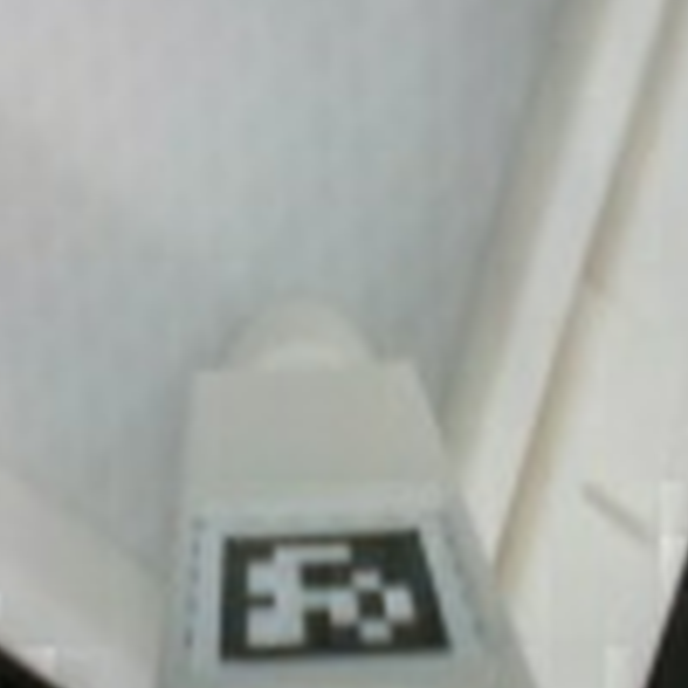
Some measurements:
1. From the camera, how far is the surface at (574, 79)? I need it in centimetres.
16.0 centimetres
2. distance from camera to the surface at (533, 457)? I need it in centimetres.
15.5 centimetres
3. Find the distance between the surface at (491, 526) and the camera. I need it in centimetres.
15.6 centimetres
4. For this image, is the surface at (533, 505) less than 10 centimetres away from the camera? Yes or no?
No
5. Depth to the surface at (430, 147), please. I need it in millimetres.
175 millimetres
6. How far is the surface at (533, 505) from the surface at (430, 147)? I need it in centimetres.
3.8 centimetres
